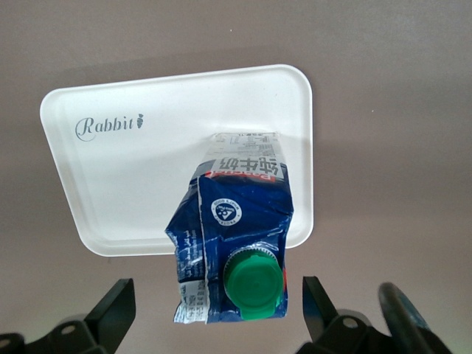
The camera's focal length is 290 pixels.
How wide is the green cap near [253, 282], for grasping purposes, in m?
0.030
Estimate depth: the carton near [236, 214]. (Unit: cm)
15.2
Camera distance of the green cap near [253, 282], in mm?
142
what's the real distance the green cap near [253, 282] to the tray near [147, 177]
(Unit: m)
0.244
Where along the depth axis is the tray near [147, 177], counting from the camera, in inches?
13.7
